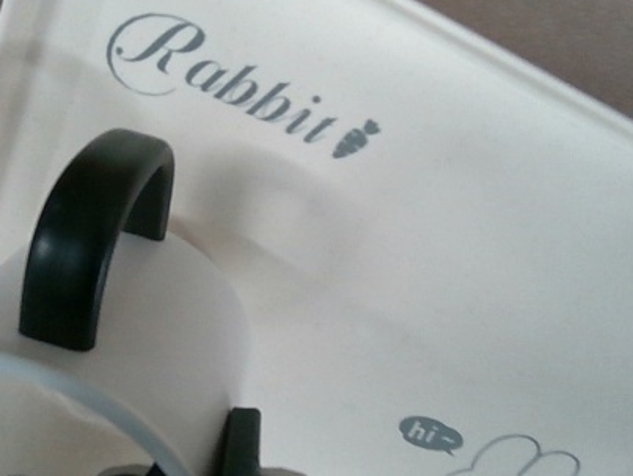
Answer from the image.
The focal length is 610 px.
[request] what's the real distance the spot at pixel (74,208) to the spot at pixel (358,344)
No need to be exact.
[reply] Looks like 15 centimeters.
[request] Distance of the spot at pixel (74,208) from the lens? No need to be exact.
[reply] Close to 11 centimeters.
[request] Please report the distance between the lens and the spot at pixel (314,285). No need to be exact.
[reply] 22 centimeters from the camera.
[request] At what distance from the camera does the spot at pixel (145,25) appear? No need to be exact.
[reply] Roughly 18 centimeters from the viewpoint.
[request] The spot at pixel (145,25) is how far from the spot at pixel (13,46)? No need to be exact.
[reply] 4 centimeters or so.
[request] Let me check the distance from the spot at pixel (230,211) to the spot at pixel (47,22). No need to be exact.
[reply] Close to 8 centimeters.
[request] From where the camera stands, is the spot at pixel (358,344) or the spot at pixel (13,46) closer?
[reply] The spot at pixel (13,46) sits closer.
